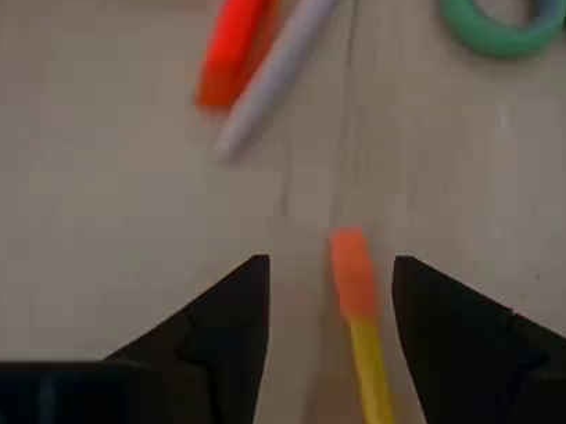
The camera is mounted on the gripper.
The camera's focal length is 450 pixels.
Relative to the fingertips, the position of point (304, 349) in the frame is lower.
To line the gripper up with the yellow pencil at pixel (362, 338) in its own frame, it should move 0.7 centimeters right and 2.1 centimeters down.
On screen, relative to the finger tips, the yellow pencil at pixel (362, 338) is lower.
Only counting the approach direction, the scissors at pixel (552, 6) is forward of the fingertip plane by 6.2 centimeters.
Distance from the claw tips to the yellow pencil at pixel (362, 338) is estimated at 2.3 centimeters.
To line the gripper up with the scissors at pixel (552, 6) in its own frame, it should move 7.3 centimeters right and 6.6 centimeters up.
